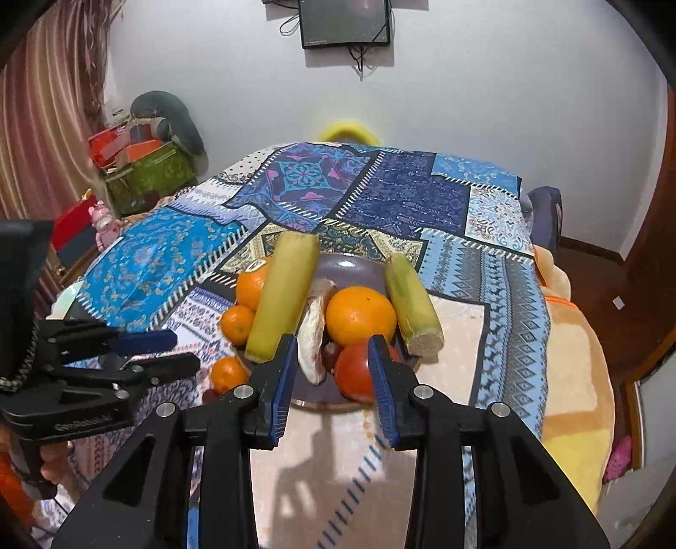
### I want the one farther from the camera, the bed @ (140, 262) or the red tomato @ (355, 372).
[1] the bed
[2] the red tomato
[1]

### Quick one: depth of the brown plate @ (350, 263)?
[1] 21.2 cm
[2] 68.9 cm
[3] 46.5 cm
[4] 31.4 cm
[4]

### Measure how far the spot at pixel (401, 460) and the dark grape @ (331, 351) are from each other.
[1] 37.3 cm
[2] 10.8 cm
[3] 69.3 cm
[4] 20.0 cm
[2]

